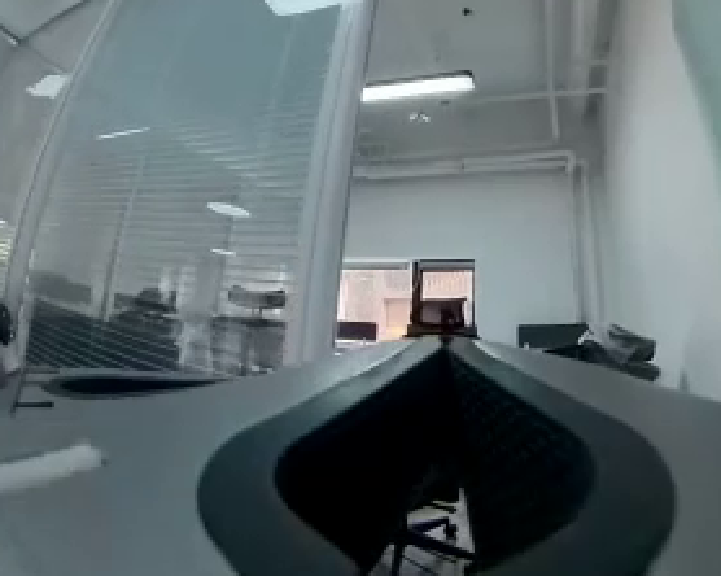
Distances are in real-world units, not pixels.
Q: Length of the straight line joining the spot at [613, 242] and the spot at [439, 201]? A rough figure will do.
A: 7 ft.
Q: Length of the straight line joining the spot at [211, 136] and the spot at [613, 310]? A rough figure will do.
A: 13 ft.
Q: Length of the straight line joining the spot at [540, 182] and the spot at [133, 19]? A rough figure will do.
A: 14 ft.
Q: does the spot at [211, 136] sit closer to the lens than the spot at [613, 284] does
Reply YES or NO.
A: YES.
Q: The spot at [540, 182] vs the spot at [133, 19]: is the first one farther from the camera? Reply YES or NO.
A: YES.
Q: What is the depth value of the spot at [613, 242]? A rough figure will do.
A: 11 ft.
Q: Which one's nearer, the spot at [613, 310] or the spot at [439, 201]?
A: The spot at [613, 310].
